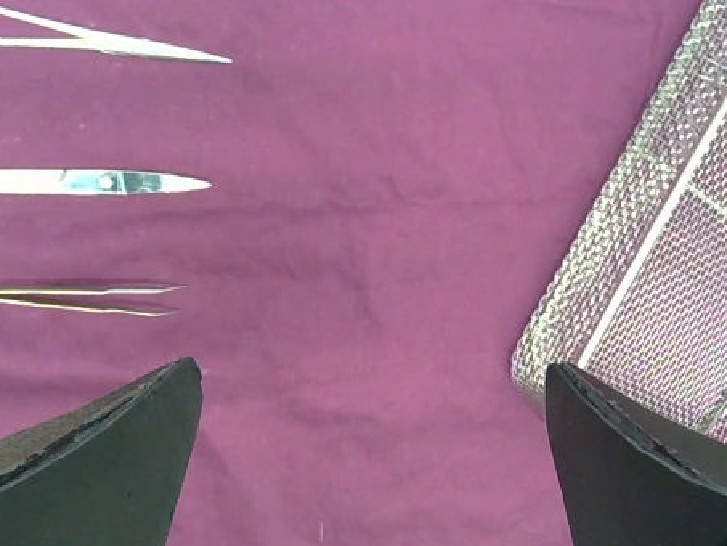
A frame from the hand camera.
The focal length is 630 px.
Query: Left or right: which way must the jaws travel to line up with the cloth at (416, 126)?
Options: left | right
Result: right
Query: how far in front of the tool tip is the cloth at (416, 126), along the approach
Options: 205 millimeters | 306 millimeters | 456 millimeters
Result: 205 millimeters
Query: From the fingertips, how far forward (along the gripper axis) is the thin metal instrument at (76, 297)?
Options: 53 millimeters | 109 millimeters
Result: 109 millimeters
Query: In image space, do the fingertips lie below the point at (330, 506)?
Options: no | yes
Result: no
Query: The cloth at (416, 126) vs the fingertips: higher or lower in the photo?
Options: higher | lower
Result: higher
